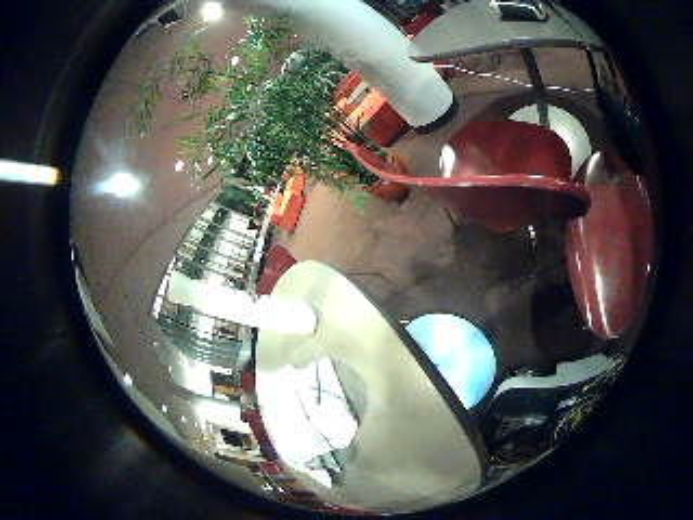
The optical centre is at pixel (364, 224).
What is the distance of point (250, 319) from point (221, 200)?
290.57 inches

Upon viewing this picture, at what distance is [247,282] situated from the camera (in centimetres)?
397.7

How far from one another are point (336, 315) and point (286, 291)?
289 mm

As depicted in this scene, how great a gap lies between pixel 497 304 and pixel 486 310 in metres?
0.06

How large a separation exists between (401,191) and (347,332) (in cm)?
115.2

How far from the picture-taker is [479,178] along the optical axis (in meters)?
0.12

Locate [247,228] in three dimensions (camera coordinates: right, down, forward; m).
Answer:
(-4.349, 0.371, 5.151)

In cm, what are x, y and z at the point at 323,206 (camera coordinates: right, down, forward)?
(-74.0, -20.0, 276.3)

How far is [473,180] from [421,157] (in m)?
1.41

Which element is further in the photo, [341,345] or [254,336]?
[254,336]

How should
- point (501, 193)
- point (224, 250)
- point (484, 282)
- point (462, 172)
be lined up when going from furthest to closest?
point (224, 250)
point (484, 282)
point (462, 172)
point (501, 193)

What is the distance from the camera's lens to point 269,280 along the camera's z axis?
0.85 meters

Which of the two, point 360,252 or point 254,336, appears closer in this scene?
point 360,252

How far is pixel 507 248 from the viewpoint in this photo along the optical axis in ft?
2.11

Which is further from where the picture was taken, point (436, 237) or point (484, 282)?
point (436, 237)

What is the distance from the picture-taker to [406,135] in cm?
166.7

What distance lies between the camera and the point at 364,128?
63.00 inches

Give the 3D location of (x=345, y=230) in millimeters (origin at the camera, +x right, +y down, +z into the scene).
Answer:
(-250, 144, 1909)

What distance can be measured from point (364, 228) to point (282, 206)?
10.499ft

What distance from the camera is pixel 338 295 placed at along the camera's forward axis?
24.1 centimetres

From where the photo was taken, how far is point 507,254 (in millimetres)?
633

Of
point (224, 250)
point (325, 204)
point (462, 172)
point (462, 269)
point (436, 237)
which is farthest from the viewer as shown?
point (224, 250)

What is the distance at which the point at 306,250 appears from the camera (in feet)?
8.85
